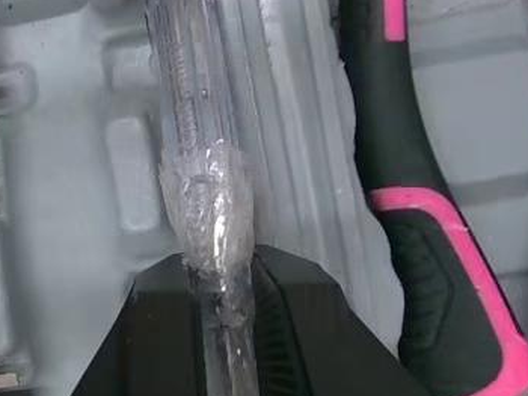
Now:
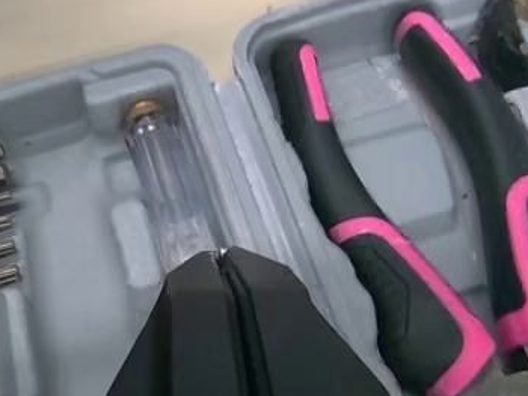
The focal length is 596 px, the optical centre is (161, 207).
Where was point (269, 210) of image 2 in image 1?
[300, 162]
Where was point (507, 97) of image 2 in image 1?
out of view
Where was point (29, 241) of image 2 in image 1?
[8, 147]
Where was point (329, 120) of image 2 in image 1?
[403, 38]
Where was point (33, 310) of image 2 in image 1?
[11, 240]
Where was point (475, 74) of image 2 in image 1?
out of view
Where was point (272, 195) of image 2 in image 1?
[308, 141]
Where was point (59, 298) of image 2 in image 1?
[39, 233]
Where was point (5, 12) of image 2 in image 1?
out of view
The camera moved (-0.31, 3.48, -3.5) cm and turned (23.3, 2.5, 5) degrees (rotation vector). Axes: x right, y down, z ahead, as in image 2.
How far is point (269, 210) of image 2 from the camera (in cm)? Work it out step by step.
Same point in image 1: (300, 162)
Lens distortion: small
Corrected for the turn = (300, 162) rotated by (-23.3, -2.5, -5) degrees = (285, 399)
Shift in y = 399 − 210 = 189 px
Pixels from centre = 399 − 207 = 192 px
Depth = (focal length × move down − pixels from centre × move ahead) ÷ shift = (596 × 3.48 − 192 × (-3.5)) ÷ 189 = (2074.08 − (-672)) ÷ 189 = 2746.08 ÷ 189 = 14.5 cm
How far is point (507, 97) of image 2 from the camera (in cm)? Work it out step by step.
Same point in image 1: out of view, so can't triangulate
Depth by eye ≈ 15.5 cm
